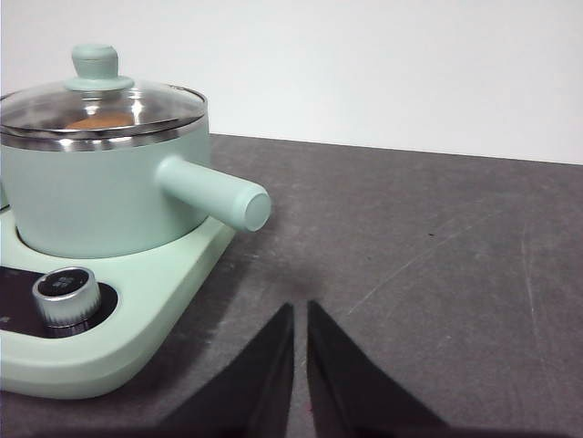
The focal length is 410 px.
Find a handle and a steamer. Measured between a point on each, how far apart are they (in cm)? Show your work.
Handle: at (213, 193), depth: about 25.4 cm
Steamer: at (91, 195), depth: about 27.1 cm
Offset across the image: about 8.3 cm
Depth offset = 27.1 - 25.4 = 1.7 cm
Distance = sqrt(offset across the image^2 + depth offset^2) = sqrt(8.3^2 + 1.7^2) = 8.5 cm
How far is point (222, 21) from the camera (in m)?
0.672
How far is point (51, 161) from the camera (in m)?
0.258
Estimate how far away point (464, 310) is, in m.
0.341
